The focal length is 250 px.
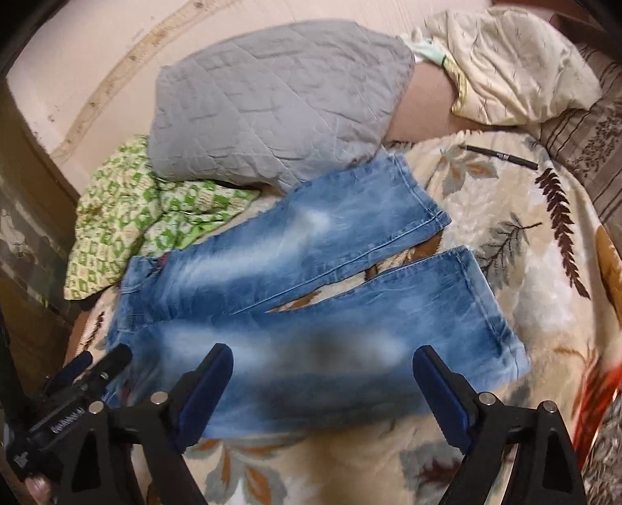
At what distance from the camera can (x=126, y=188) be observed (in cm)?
50.2

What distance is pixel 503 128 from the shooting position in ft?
1.17

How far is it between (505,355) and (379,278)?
0.15 metres

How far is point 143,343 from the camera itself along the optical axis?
30.2cm

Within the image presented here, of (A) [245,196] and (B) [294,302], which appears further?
(A) [245,196]

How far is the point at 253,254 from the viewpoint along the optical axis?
37.0 cm

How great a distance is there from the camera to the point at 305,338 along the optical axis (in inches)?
8.92

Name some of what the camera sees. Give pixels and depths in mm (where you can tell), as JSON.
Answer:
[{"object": "black pen", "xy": [501, 156], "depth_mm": 320}, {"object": "blanket", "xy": [540, 274]}, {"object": "jeans", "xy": [316, 274], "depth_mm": 296}]

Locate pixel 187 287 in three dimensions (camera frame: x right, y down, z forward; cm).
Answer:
(-18.4, 4.8, 33.9)

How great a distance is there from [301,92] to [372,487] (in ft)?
1.66

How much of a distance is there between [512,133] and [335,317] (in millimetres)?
516

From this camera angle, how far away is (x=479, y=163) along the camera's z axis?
33.0 cm

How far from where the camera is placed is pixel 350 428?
17.8 centimetres

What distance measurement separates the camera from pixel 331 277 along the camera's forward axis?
28.8 cm

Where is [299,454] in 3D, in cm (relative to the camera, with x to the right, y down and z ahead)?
(-1.3, 18.7, 17.6)

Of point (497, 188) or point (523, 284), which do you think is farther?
point (497, 188)

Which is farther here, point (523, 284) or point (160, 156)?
point (160, 156)

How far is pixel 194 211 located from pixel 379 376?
47.9 centimetres
